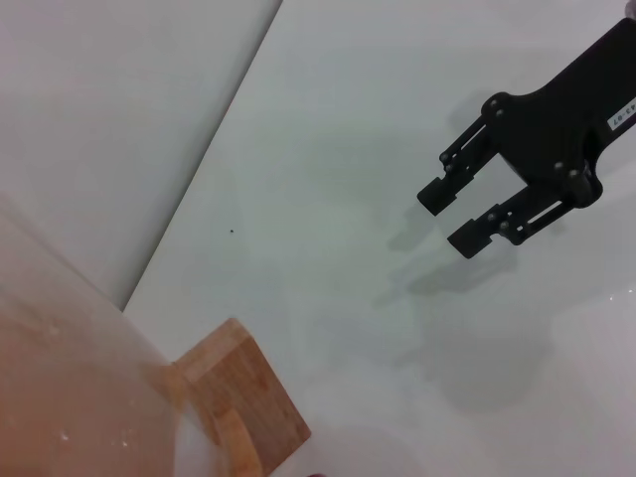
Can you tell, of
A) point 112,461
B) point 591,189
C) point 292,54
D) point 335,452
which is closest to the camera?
point 112,461

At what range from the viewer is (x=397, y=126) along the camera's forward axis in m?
0.49

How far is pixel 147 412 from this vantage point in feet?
0.62

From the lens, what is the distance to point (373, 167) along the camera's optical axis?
1.563 feet

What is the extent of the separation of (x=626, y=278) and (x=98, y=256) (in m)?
0.35

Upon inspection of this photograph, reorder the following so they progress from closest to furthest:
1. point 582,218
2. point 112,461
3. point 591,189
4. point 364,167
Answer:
point 112,461, point 591,189, point 582,218, point 364,167

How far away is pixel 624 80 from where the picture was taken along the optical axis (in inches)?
11.78

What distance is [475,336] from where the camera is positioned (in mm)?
381

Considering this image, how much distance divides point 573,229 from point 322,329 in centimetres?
18.2

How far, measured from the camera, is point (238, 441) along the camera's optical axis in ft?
0.89

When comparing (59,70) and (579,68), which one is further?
(59,70)

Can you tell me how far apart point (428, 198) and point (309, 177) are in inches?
4.91

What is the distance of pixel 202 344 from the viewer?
10.19 inches

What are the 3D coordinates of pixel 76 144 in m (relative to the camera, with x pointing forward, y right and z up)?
(0.401, -0.154, 0.064)

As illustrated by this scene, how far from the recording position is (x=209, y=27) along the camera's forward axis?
0.53 meters

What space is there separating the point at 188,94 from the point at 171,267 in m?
0.15

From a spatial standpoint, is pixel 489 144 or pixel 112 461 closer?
pixel 112 461

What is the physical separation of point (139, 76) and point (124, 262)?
5.48 inches

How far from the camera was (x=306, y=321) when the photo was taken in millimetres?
412

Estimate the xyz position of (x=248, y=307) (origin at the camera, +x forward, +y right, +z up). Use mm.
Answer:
(427, -44, -47)

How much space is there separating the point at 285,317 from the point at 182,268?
0.10 meters

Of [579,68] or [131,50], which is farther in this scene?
[131,50]

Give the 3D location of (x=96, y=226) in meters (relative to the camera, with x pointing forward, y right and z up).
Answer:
(0.426, -0.149, 0.011)
